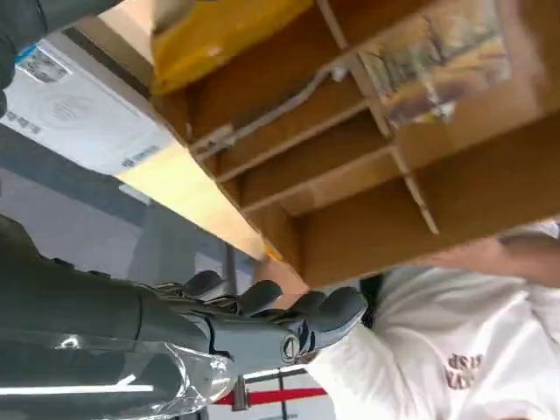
Query: farther from camera: pixel (x=388, y=349) or pixel (x=76, y=199)?
Result: pixel (x=76, y=199)
Query: What's the additional depth of pixel (x=365, y=247) compared with pixel (x=276, y=113), in millimetres? A rough figure will do. Number only.
Result: 65
Query: Camera distance of pixel (x=95, y=236), in millimetres? A rough figure will do. Number only.
Result: 1961
Query: How far off is pixel (x=72, y=122) from whoever took this picture, in millimetres? A rough figure will do. Number only.
Result: 253
Query: What's the depth to pixel (x=87, y=202), in millimetres? A rough figure will do. Number only.
Result: 1695
